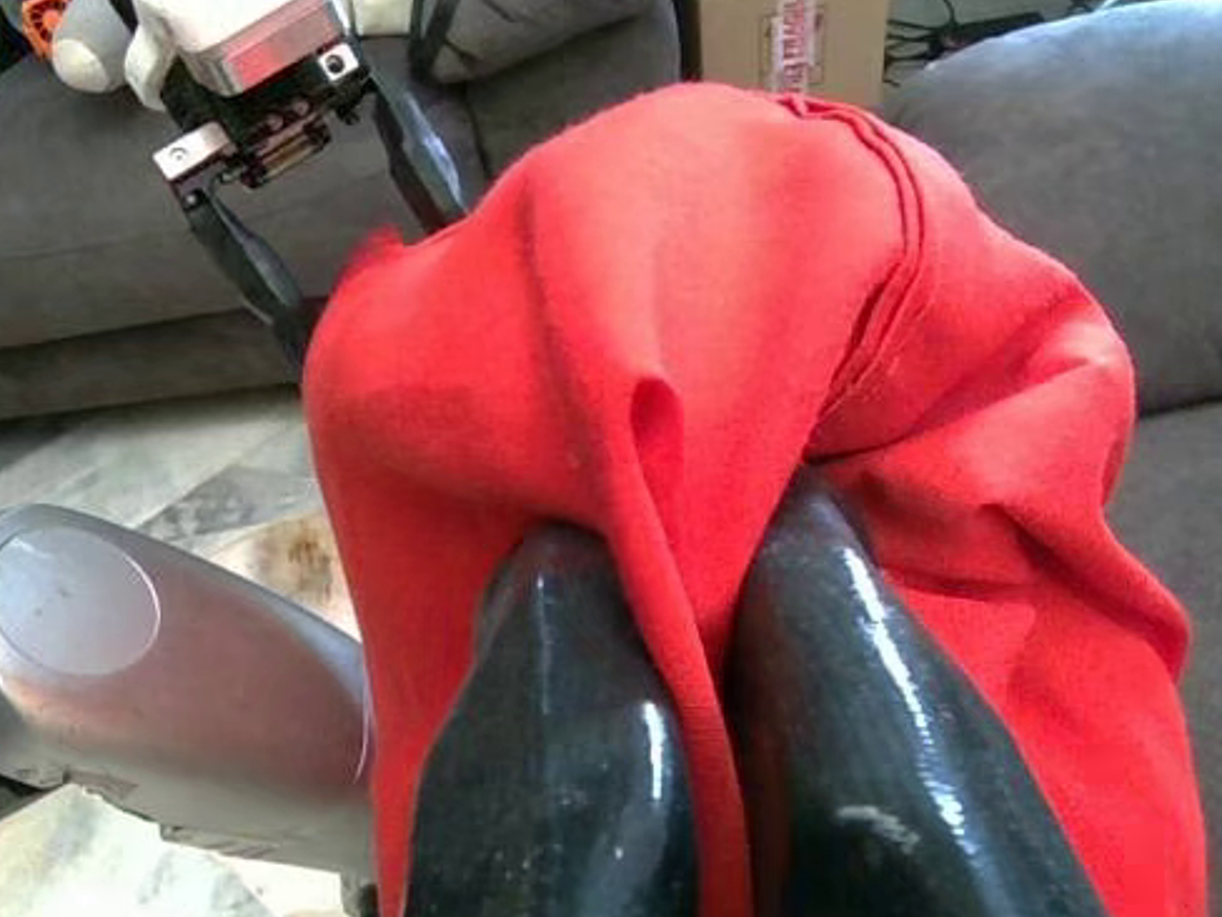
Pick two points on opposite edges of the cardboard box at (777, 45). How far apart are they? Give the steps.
Real size ≈ 16.8 cm
Endpoints: (702, 45), (882, 45)
Size in pixels = 882 − 702 = 180 px
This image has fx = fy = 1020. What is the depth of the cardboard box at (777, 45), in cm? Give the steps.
Distance from the camera = focal length × real size / size in pixels = 1020 × 16.8 / 180 = 95.2 cm
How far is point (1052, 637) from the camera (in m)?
0.104
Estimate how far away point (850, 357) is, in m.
0.081
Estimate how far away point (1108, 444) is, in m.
0.101
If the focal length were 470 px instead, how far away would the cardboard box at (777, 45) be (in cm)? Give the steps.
Distance from the camera = focal length × real size / size in pixels = 470 × 16.8 / 180 = 43.9 cm
